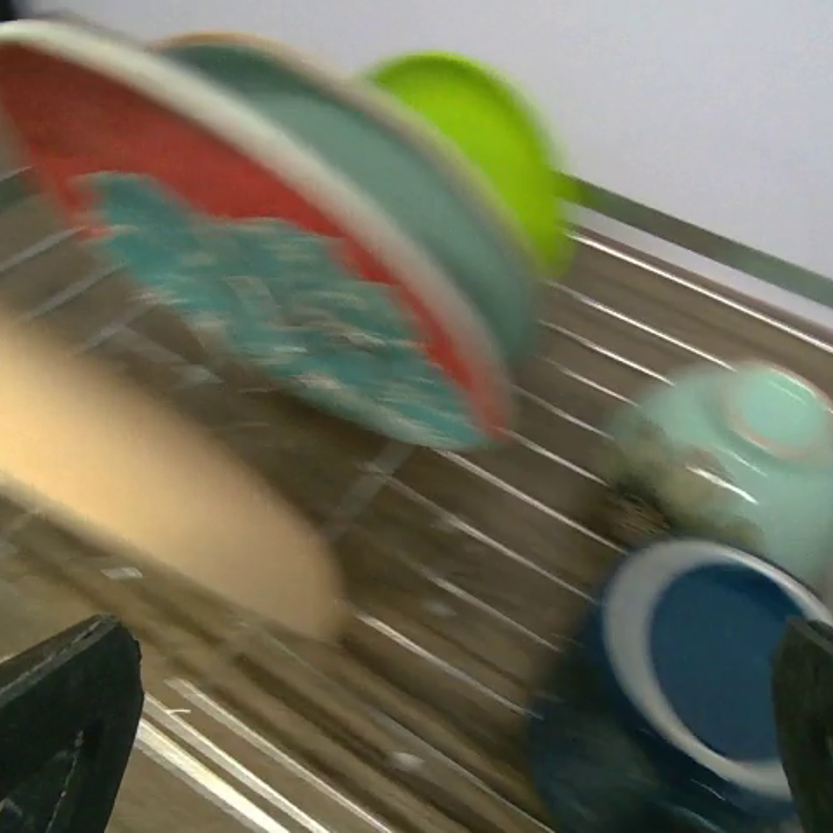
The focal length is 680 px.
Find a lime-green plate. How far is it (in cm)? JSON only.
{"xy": [450, 91], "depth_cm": 34.2}
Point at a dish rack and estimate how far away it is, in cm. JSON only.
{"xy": [472, 556], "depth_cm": 32.8}
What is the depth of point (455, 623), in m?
0.305
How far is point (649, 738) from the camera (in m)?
0.177
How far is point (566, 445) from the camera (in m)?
0.379
